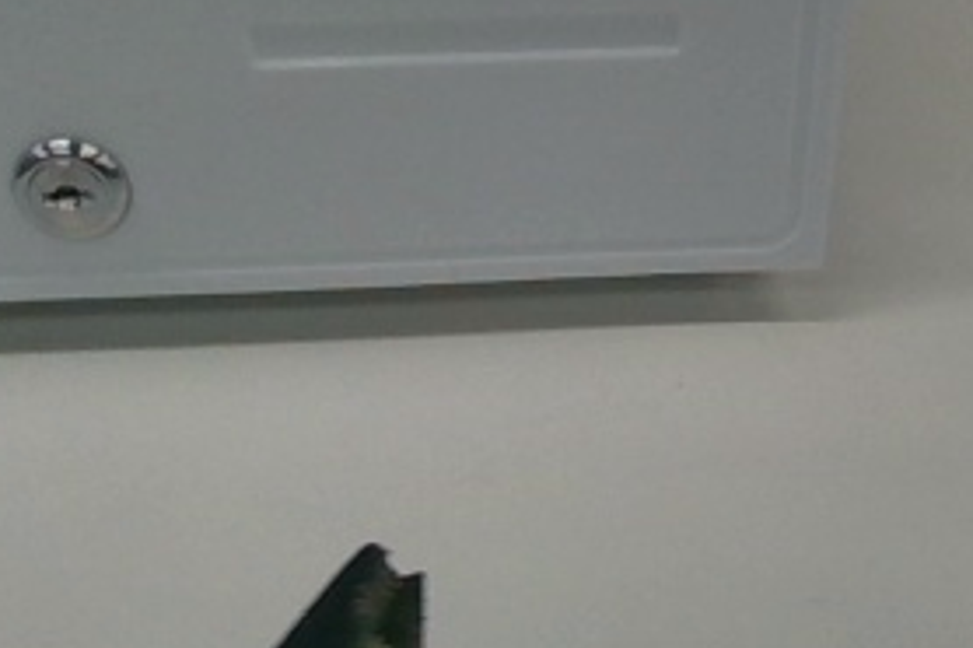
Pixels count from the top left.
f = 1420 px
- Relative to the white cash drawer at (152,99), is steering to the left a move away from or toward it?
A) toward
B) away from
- A
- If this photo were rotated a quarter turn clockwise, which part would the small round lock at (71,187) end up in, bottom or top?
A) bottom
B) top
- B
